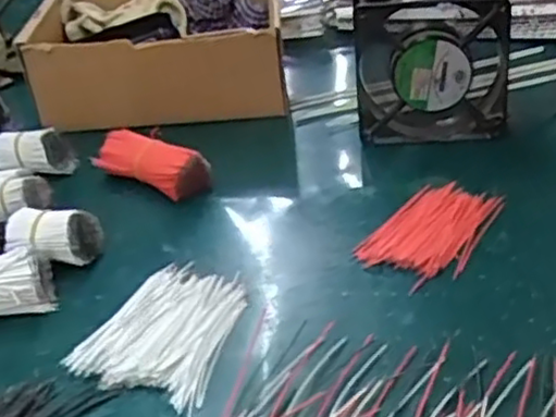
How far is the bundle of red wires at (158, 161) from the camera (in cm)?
55.7
